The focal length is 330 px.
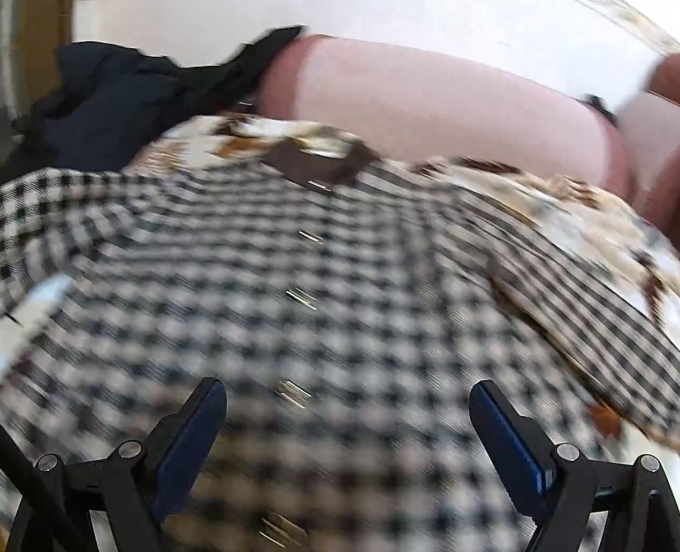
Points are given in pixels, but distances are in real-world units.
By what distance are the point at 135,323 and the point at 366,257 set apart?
0.670 ft

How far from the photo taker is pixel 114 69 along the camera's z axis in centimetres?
40.1

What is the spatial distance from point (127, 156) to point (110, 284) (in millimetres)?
293

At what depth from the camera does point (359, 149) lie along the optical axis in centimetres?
44.9

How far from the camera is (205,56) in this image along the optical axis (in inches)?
29.02

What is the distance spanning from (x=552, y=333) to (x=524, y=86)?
53.2 centimetres

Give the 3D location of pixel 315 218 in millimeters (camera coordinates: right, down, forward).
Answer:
(-26, -59, 335)

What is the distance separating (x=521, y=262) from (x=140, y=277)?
350 mm

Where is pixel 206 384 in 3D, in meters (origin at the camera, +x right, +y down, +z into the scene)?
(-0.046, 0.037, 0.103)

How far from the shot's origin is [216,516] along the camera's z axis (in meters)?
0.12

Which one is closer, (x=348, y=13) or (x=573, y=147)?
(x=573, y=147)

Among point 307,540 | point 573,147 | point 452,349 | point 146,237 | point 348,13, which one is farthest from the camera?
point 348,13

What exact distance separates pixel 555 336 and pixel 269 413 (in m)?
0.23

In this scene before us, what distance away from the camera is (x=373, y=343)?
22.6 centimetres

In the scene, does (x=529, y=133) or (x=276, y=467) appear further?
(x=529, y=133)

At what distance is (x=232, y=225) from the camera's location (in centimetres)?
31.7

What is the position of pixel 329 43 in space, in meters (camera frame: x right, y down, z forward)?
(-0.024, -0.465, 0.535)

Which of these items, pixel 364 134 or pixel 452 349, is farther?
pixel 364 134

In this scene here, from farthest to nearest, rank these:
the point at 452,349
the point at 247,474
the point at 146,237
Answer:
the point at 146,237 > the point at 452,349 > the point at 247,474

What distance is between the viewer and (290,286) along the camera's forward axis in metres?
0.26

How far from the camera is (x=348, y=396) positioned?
0.19m

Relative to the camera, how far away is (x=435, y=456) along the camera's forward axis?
16.3 cm

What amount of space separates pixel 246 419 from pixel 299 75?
58.7 cm
